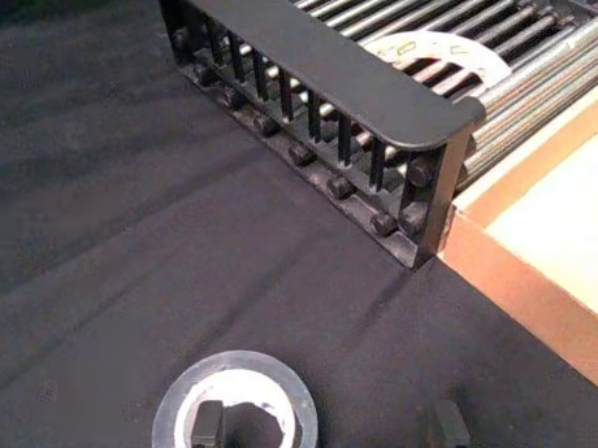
Work out which of the silver tape at (235,431) and the surface at (394,51) is closer to the camera.
=> Going with the silver tape at (235,431).
How long would a straight line from the silver tape at (235,431) to the surface at (462,444) be in inches? Roughly is fine.
=> That's roughly 4 in.
Find the depth of the surface at (462,444). Measure in inches. Roughly is fine.
=> The depth is 6 in.
the depth at the surface at (329,261) in inches? Roughly is fine.
=> Maybe 10 in.
What's the spatial distance between the surface at (415,198) and the surface at (394,51) in inches? Roughly is fine.
=> Looks like 5 in.
